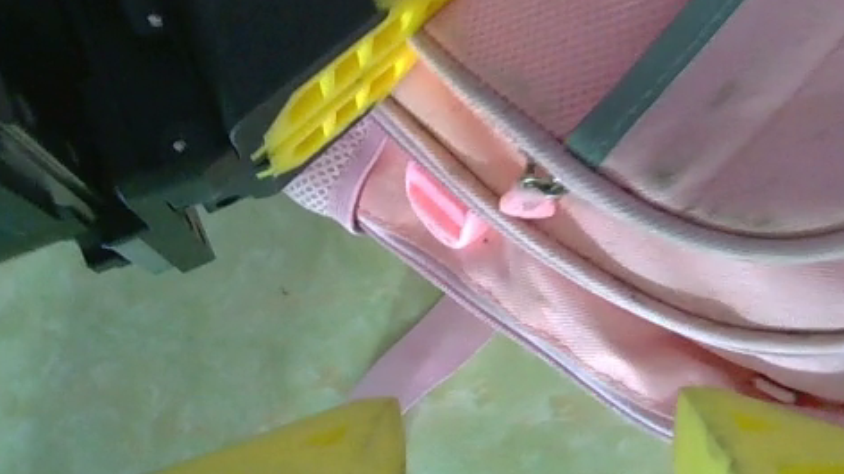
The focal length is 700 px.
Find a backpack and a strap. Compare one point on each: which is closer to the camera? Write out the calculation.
Backpack: pixel (737, 126), depth ≈ 13.2 cm
Strap: pixel (451, 335), depth ≈ 25.8 cm
Compare the depths: 13.2 < 25.8
Answer: backpack
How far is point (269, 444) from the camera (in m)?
0.077
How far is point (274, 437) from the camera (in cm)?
7.9
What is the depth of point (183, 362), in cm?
29.9
